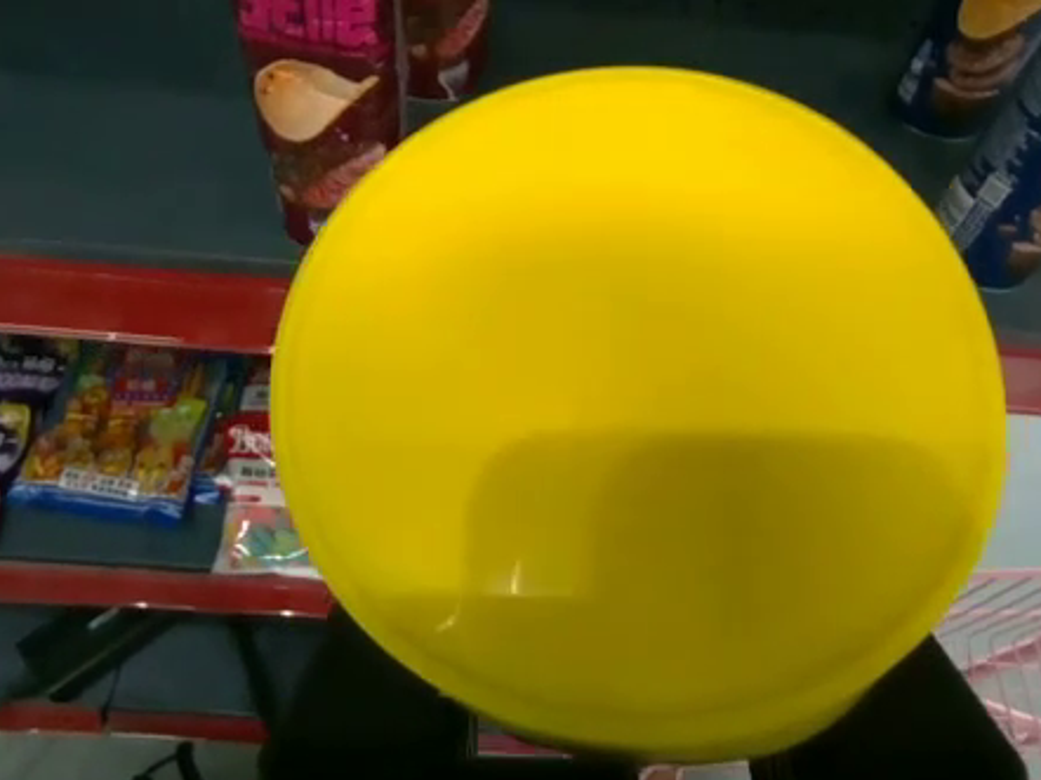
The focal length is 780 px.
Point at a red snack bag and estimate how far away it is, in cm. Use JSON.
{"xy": [316, 43], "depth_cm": 30.3}
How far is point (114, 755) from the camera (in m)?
1.083
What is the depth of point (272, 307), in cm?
39.8
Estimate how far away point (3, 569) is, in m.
0.733
